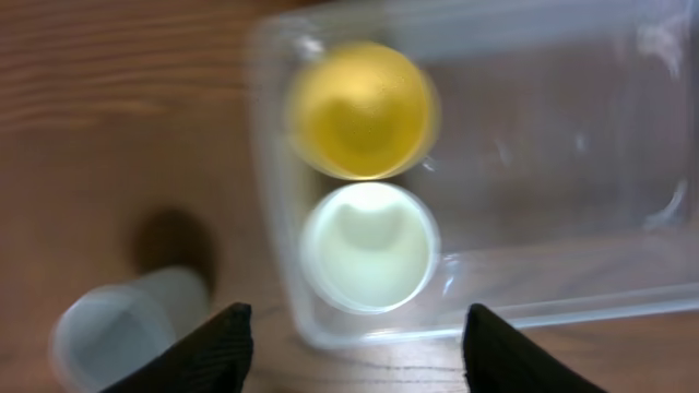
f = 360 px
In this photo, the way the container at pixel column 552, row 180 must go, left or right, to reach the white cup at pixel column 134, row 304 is left.
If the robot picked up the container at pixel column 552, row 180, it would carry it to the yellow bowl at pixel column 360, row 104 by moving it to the left in the frame.
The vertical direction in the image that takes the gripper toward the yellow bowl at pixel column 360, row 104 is up.
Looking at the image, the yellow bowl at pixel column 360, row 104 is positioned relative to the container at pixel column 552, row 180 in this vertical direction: up.
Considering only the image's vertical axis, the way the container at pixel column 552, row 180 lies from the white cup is up.
